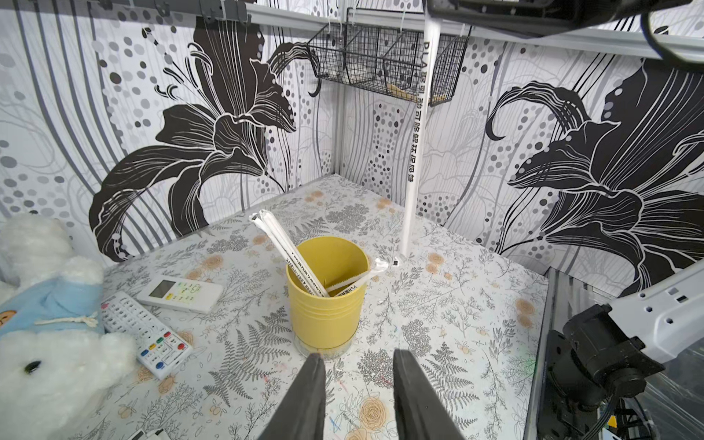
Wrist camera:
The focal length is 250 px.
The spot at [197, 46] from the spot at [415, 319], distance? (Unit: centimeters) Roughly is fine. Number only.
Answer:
65
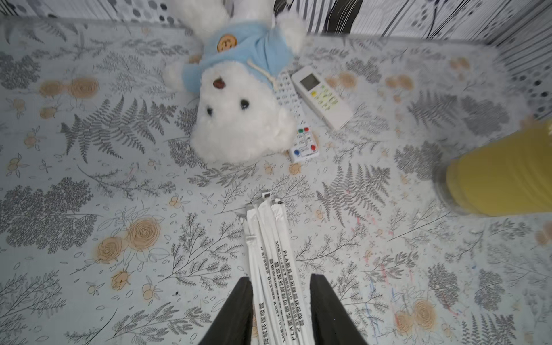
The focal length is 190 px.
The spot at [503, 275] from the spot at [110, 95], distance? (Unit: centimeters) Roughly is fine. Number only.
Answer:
72
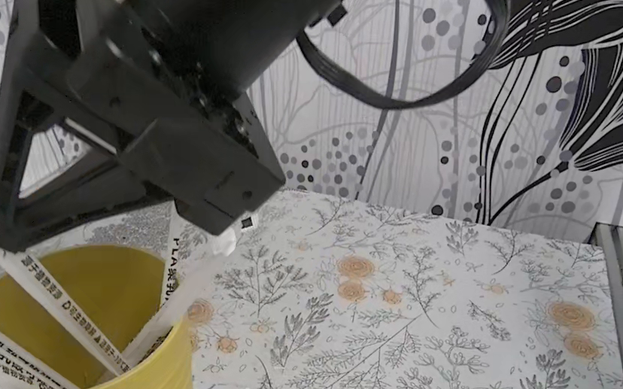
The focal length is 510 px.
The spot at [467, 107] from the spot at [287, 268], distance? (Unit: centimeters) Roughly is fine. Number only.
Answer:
29
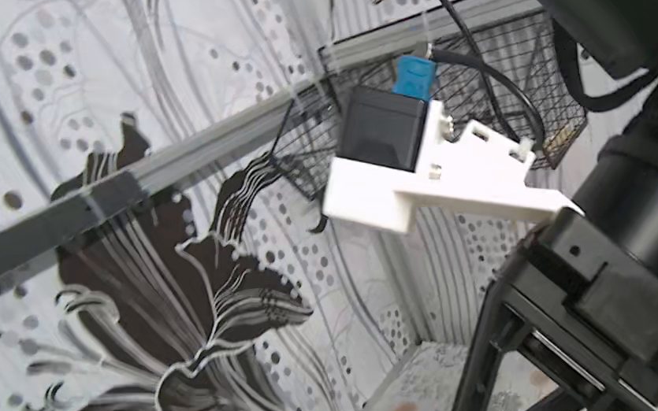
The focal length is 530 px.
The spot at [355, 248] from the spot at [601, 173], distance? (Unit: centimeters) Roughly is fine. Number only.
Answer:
67
